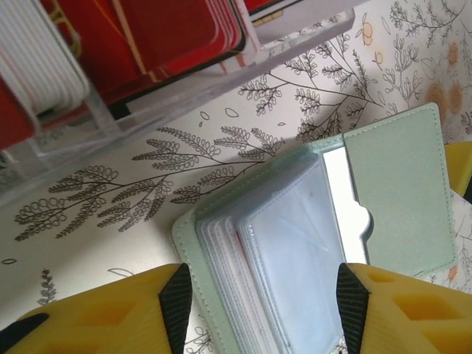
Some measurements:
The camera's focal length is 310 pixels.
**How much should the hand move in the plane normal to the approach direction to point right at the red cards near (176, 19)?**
Left: 0.018 meters, then up: 0.071 meters

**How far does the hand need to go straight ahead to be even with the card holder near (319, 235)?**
0.047 meters

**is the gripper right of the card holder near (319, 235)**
No

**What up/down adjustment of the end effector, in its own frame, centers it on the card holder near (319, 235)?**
Down: 0.022 meters

